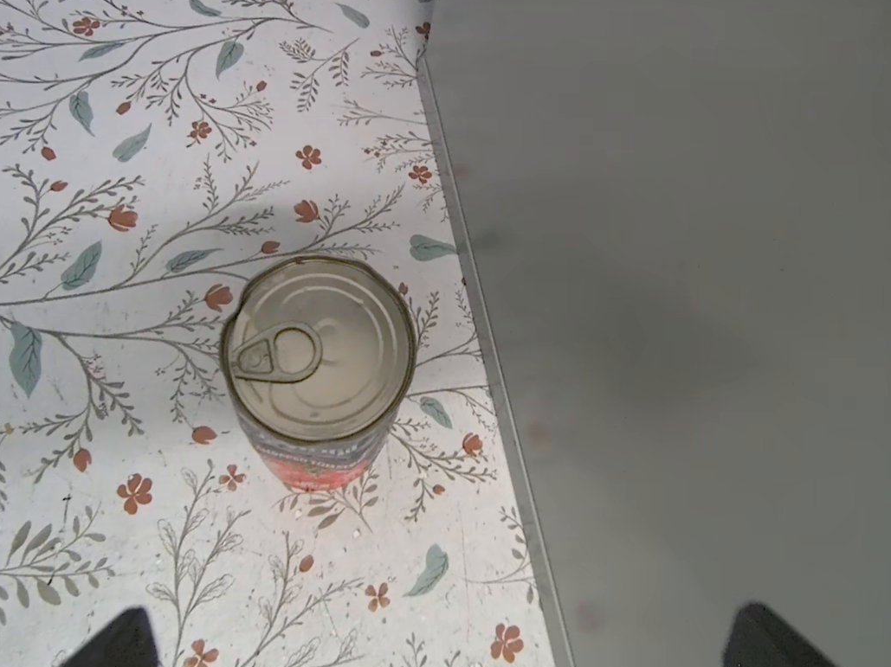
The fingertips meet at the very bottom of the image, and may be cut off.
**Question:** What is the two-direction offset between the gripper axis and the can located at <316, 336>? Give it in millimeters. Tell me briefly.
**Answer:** Move 46 millimeters to the left and 23 millimeters down.

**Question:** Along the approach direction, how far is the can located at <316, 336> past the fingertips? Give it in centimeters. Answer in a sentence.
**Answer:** Along the tool axis, the can located at <316, 336> sits beyond the tool tip by 13.6 centimeters.

